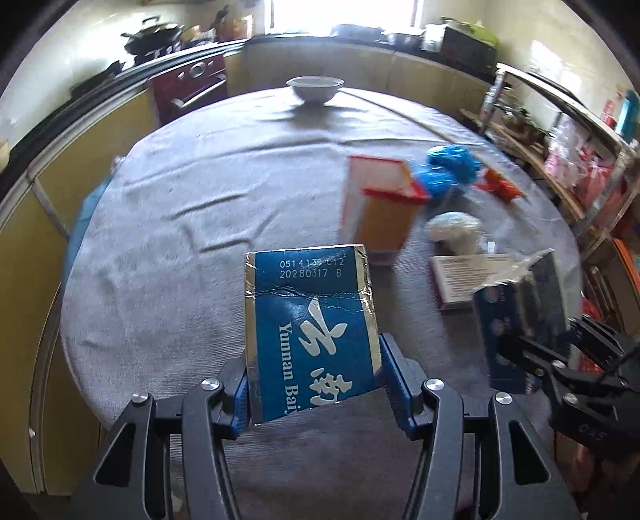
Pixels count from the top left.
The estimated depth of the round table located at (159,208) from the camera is 24.6 cm.
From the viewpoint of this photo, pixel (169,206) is 24.8 cm away.
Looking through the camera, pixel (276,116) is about 40.3 cm away.
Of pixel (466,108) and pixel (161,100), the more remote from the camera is pixel (466,108).
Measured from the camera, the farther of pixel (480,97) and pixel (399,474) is pixel (480,97).
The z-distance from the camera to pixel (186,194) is 26.0 cm.
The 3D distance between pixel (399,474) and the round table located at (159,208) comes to 35.3 cm.
